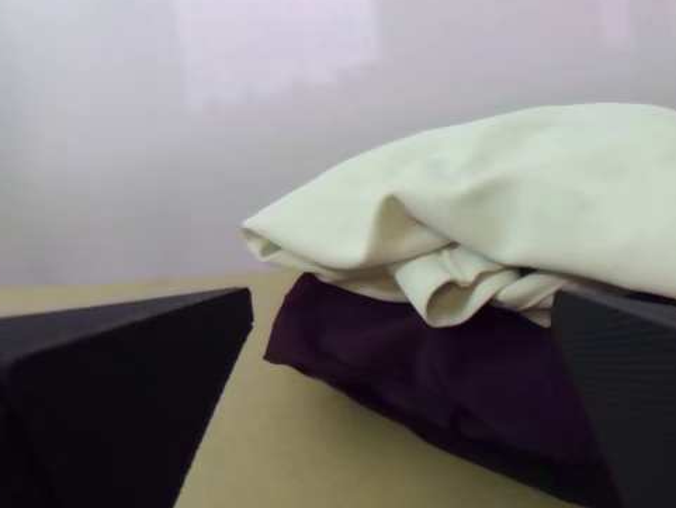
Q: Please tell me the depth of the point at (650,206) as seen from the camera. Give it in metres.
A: around 0.151 m
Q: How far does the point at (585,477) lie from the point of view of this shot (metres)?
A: around 0.189 m
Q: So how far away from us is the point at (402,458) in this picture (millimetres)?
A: around 264 mm
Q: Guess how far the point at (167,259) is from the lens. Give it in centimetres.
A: around 76.9 cm
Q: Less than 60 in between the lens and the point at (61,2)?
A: yes
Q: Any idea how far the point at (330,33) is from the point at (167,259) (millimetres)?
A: around 442 mm
